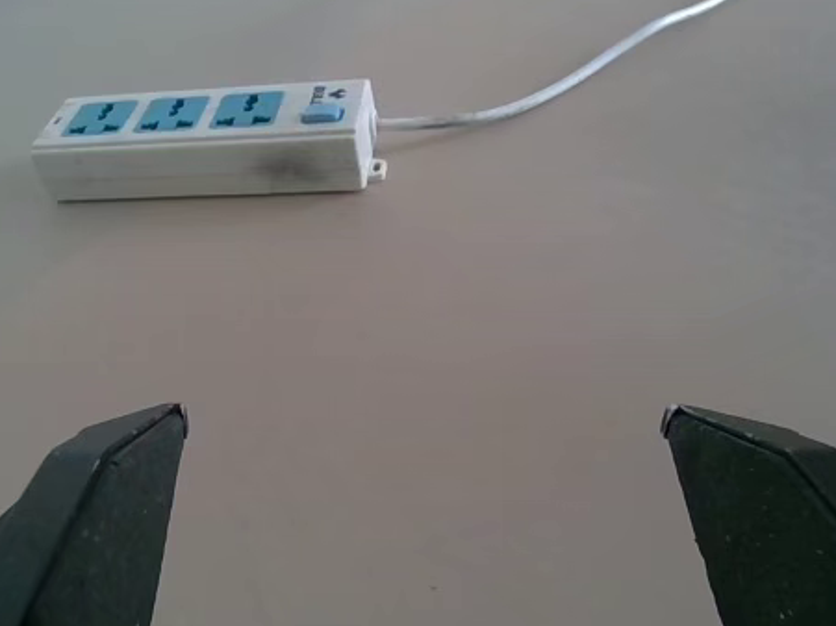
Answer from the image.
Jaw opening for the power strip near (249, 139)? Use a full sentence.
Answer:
The estimated width of the power strip near (249, 139) is 5.8 centimetres.
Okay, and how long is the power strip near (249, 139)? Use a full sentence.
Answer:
The longest visible dimension of the power strip near (249, 139) is 18.2 centimetres.
